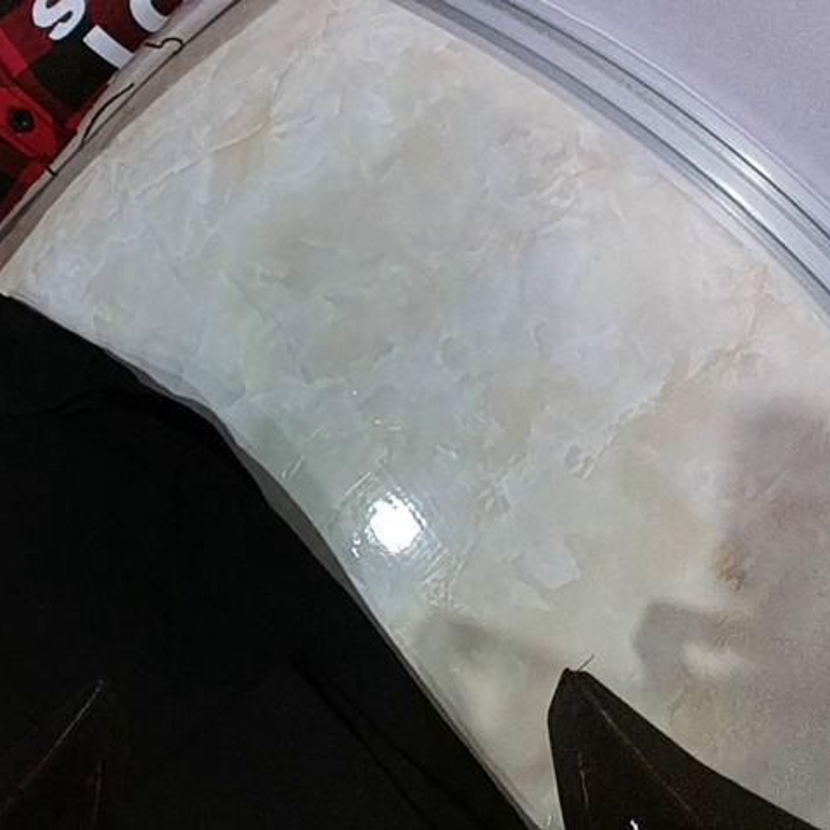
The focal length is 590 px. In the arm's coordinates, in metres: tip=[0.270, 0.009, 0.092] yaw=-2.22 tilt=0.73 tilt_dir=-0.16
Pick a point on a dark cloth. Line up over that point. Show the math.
Dark cloth: pixel (70, 543)
Where the gripper would land: (445, 633)
Gap right in the picture ≈ -0.153 m
Gap up in the picture ≈ 0.027 m
Picture right, in the arm's axes = (cos(yaw), sin(yaw)) = (cos(-2.22), sin(-2.22)) = (-0.605, -0.797)
Picture up, in the arm's axes = (-sin(yaw), cos(yaw)) = (0.797, -0.605)
Move = gap right × picture right + gap up × picture up = -0.153 × (-0.605, -0.797) + 0.027 × (0.797, -0.605) = (0.114, 0.106) m
Goal = tip + move = (0.270, 0.009) + (0.114, 0.106) = (0.384, 0.115) m
Distance to move = √(0.114² + 0.106²) = 0.156 m
Lined up to begin with (within 0.02 m)? 0.156 ≥ 0.02, so no
